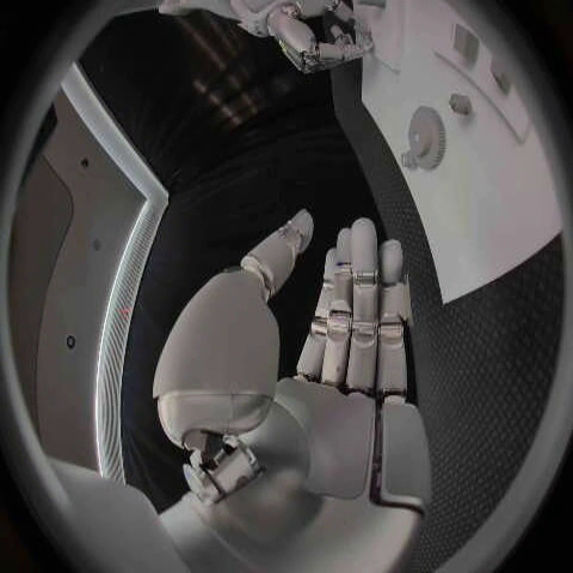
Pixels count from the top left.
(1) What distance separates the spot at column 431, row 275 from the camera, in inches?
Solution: 6.6 inches
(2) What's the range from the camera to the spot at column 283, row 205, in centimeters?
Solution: 102.2 centimeters
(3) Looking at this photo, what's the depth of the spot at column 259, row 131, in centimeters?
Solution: 117.8 centimeters
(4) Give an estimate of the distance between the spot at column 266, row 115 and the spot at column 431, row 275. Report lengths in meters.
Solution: 1.504 meters
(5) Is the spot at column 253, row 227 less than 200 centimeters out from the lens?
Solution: Yes
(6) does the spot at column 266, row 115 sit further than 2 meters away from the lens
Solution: No
